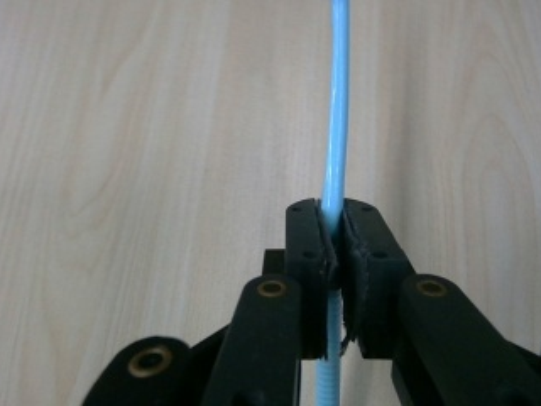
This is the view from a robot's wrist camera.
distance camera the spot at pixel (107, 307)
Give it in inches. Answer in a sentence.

The z-distance from the camera to the spot at pixel (107, 307) is 7.0 inches.

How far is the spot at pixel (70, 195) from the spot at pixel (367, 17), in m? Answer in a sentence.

A straight line from the spot at pixel (70, 195) to the spot at pixel (367, 17) would be 0.176 metres long.

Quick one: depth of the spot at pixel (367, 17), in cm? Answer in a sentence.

The spot at pixel (367, 17) lies at roughly 17.6 centimetres from the camera.

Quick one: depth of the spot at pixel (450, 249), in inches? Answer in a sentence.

In camera coordinates, the spot at pixel (450, 249) has a depth of 5.5 inches.

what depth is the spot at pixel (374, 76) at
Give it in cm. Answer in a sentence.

The depth of the spot at pixel (374, 76) is 16.7 centimetres.

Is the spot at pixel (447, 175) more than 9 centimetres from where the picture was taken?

yes

